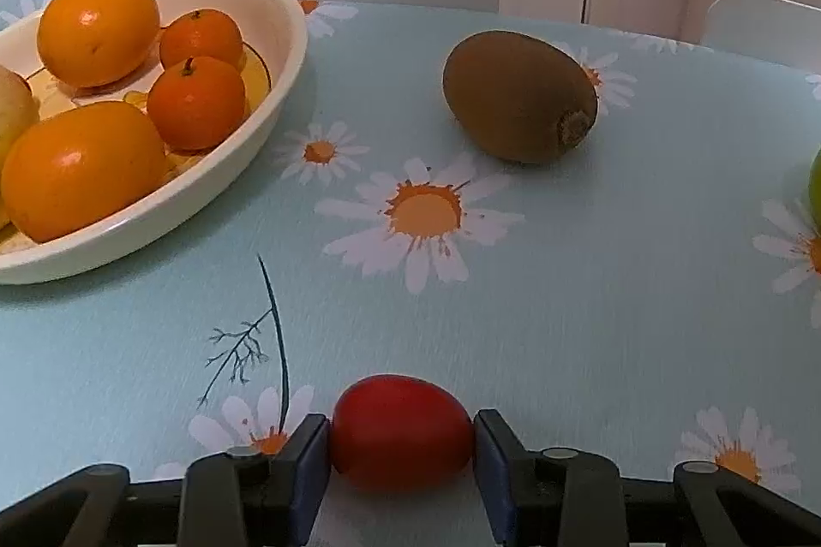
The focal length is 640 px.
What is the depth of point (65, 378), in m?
0.19
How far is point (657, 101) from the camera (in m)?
0.25
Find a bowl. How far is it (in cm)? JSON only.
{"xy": [272, 20], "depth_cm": 25.8}
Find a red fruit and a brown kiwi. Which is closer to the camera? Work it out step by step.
Red fruit: at (400, 434), depth ≈ 14.1 cm
Brown kiwi: at (519, 94), depth ≈ 21.3 cm
Comparison: 14.1 < 21.3
Answer: red fruit
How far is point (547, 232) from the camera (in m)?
0.21
